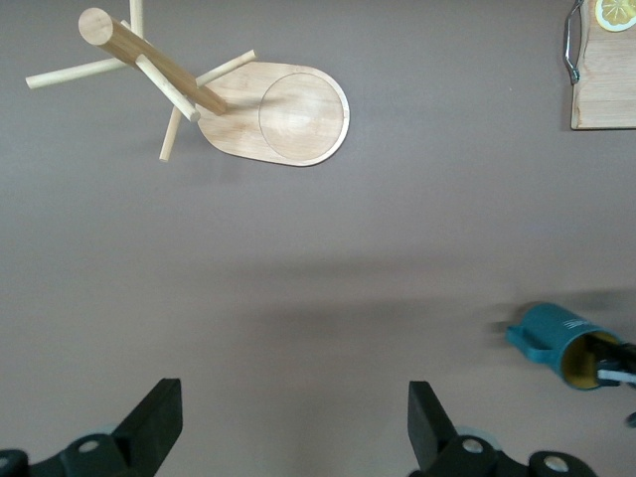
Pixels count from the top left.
Q1. i need the depth for the surface at (x=364, y=127)
Answer in m.
A1. 0.545 m.

Q2. At what distance from the camera does the surface at (x=442, y=49) appear? Answer in m.
A2. Around 0.525 m.

Q3. Based on this photo, what's the distance between the surface at (x=208, y=270) and the surface at (x=500, y=83)? Answer in m.
A3. 0.499 m

Q4. Quick one: depth of the surface at (x=208, y=270)? Answer in m.
A4. The depth is 0.588 m.

Q5. how far is the surface at (x=86, y=197) from the surface at (x=364, y=127) in real life
Answer in m.
A5. Roughly 0.426 m.

Q6. So how far away from us is the surface at (x=86, y=197) in this picture? Answer in m.
A6. The camera is 0.576 m from the surface at (x=86, y=197).

Q7. The surface at (x=301, y=52) is how far from the camera? Answer in m.
A7. Depth: 0.532 m.

